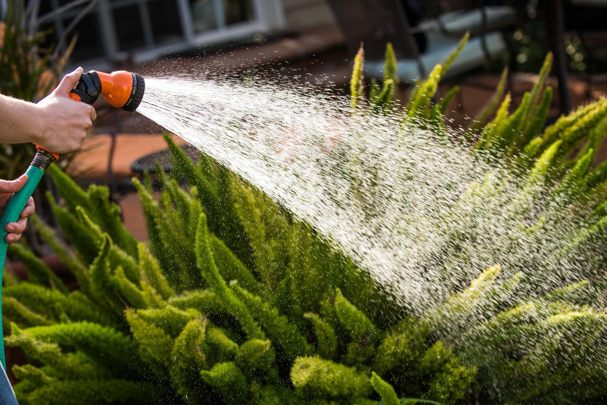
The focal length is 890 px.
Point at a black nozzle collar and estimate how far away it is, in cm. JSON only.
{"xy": [135, 93], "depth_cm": 127.6}
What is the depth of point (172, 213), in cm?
147.9
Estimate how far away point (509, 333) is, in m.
1.22
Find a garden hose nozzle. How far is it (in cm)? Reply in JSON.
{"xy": [110, 88], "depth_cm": 126.2}
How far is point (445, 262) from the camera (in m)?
1.33
